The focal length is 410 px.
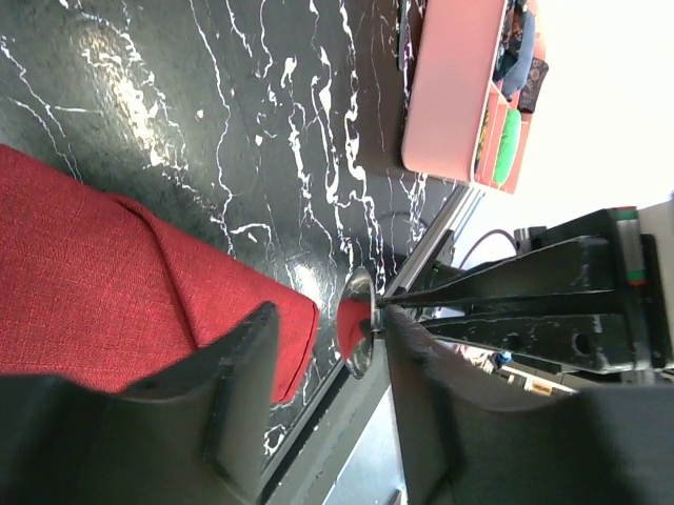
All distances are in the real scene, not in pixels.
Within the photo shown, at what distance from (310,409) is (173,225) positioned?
0.260m

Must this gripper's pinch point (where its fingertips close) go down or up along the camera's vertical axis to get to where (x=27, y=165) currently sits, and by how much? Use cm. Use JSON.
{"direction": "up", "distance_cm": 5.2}

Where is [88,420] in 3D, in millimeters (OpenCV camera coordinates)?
(-19, 13, 31)

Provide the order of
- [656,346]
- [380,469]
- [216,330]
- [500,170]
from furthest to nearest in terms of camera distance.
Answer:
[500,170] → [216,330] → [656,346] → [380,469]

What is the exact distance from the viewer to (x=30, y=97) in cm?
15.7

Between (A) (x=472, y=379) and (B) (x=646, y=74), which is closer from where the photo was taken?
(A) (x=472, y=379)

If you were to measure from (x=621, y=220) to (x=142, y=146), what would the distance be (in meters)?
0.212

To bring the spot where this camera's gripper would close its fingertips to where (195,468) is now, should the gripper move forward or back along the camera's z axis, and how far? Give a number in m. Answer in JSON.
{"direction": "back", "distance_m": 0.107}

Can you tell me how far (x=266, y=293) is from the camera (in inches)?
10.73

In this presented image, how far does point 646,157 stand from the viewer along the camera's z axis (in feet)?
2.094

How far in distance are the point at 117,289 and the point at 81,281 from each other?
0.054 ft

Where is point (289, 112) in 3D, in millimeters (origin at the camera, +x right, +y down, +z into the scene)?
(-34, -100, 284)

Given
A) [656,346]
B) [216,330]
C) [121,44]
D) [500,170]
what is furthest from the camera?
[500,170]

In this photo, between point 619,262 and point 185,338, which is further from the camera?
point 185,338

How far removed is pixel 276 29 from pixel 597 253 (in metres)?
0.222

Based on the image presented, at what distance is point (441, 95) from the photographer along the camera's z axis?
0.414 metres

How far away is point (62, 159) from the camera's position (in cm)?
17.1

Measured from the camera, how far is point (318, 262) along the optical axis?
36.1 cm

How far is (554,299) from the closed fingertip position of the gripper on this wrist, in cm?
9.6

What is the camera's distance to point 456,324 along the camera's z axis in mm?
201

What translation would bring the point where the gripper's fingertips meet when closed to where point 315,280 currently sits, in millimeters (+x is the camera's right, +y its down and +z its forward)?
(-19, 2, 215)

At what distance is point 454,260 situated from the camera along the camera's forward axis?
729mm

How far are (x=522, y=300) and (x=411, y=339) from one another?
103 mm

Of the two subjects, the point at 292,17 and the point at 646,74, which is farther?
the point at 646,74

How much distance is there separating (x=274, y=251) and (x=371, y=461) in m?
0.241

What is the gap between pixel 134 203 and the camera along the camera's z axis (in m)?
0.186

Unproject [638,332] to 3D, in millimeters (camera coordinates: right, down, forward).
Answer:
(110, 28, 149)
